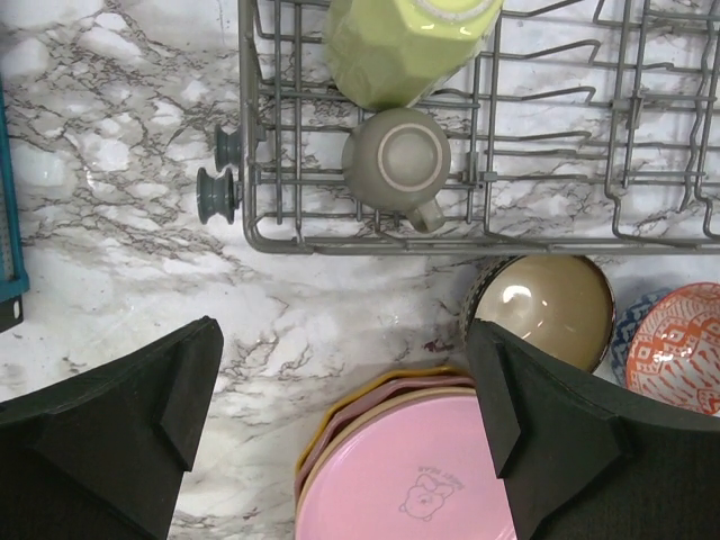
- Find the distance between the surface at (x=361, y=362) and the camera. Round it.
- 35 cm
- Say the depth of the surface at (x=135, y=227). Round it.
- 30 cm
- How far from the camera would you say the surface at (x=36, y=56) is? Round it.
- 27 cm
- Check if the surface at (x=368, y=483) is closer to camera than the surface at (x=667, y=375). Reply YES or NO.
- YES
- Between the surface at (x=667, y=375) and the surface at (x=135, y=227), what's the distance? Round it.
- 45 cm
